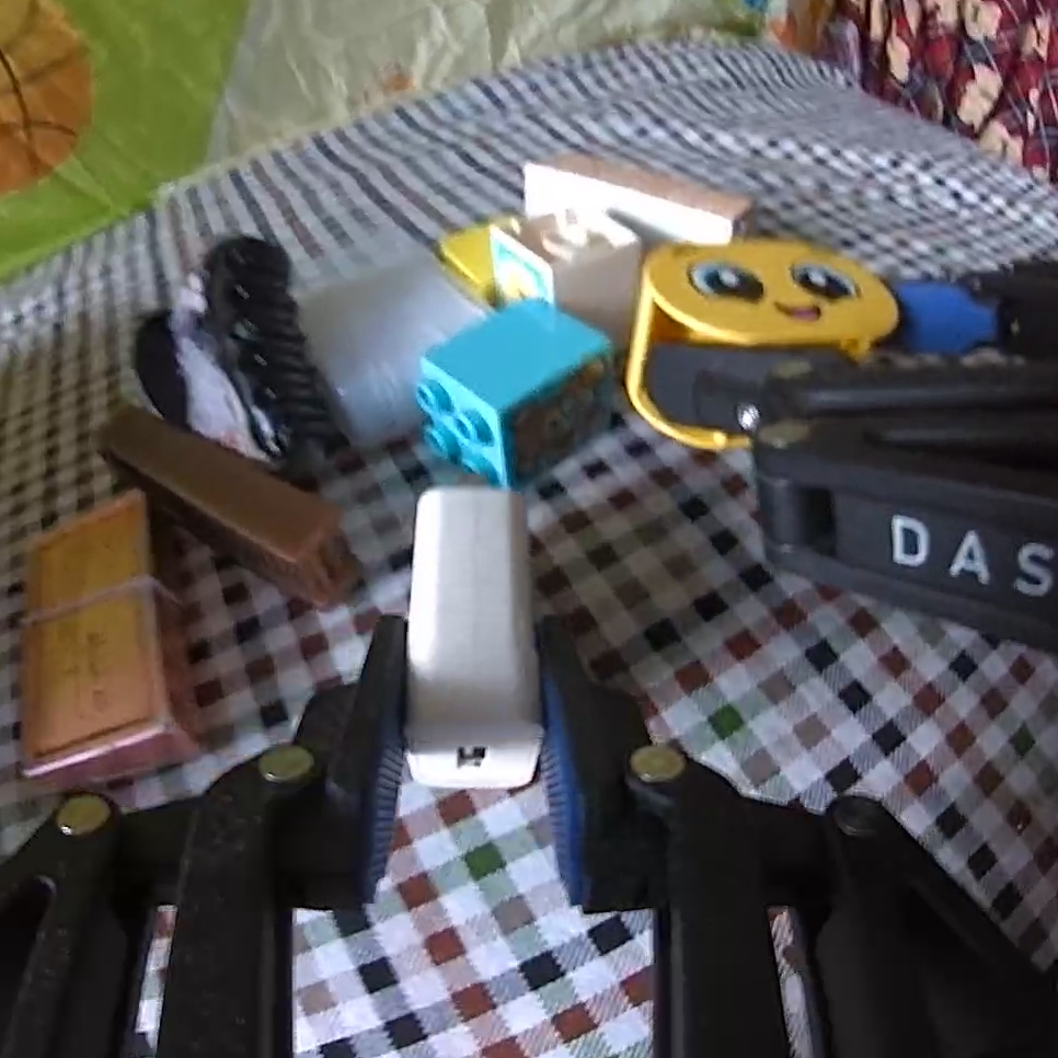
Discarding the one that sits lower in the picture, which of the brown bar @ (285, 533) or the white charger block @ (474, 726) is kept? the brown bar
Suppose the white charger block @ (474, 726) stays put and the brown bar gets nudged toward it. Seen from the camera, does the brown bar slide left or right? right
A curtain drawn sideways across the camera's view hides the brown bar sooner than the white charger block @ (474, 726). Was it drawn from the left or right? left
